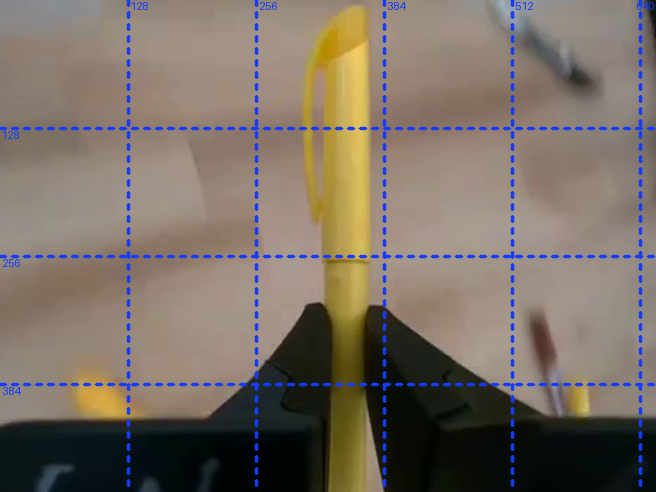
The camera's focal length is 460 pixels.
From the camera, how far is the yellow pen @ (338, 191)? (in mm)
Roughly 103 millimetres.
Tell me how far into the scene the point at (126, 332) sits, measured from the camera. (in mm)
About 223 millimetres from the camera.
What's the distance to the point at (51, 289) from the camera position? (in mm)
207 millimetres from the camera.
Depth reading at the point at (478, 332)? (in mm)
348 millimetres from the camera.
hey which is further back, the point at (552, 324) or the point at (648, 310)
The point at (648, 310), by depth.
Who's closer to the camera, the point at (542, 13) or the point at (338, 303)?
Pretty sure it's the point at (338, 303).
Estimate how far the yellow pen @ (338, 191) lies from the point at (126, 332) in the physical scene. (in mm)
About 167 millimetres.
